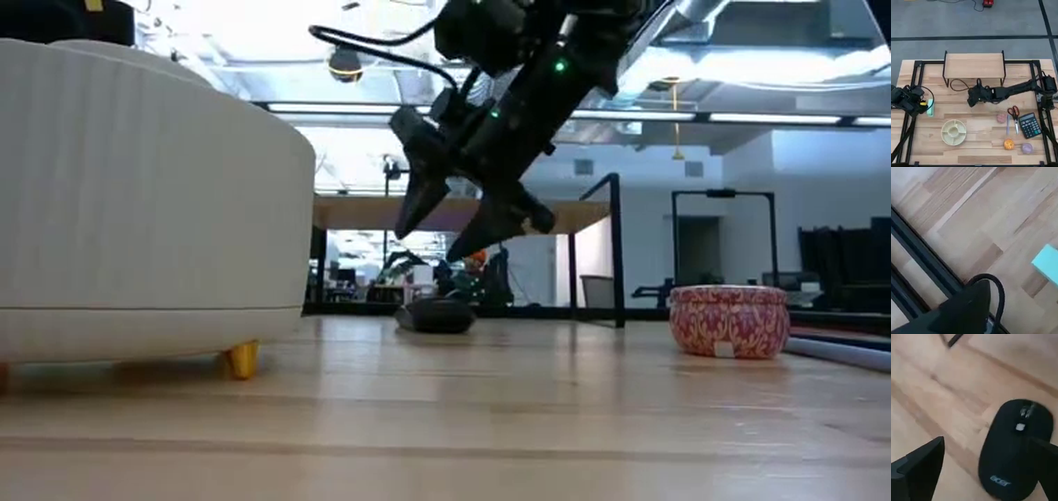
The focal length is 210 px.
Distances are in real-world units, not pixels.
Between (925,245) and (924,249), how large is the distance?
1.5cm

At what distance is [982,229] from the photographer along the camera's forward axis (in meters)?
0.276

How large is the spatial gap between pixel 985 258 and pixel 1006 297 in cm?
5.5

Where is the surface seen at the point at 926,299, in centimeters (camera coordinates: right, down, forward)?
(-6.0, 6.4, 29.4)

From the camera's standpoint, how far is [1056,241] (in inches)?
9.38

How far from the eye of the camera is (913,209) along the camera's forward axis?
0.318 m

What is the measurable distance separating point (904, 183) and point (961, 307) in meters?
0.291

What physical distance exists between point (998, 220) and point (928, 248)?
100mm

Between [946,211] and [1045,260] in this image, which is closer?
[1045,260]

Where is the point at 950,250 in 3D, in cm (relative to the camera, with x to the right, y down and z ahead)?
(-3.0, 0.1, 29.0)

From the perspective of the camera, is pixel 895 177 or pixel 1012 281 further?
pixel 895 177

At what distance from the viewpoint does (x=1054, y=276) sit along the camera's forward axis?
7.77 inches

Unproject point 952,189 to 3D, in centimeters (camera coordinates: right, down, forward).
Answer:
(-2.7, -8.2, 29.9)

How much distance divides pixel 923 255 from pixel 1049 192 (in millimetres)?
177

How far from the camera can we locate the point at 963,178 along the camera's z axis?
295 mm

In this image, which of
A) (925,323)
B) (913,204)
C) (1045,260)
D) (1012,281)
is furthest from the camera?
(913,204)

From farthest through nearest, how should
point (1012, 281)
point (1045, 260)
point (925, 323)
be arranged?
point (1012, 281) > point (1045, 260) > point (925, 323)

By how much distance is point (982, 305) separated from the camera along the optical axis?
0.306 ft

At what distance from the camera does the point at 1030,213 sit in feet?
0.834

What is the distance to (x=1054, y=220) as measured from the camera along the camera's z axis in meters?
0.242

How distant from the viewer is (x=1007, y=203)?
267mm

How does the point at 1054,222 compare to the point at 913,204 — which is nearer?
the point at 1054,222

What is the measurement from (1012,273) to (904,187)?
7.71 inches
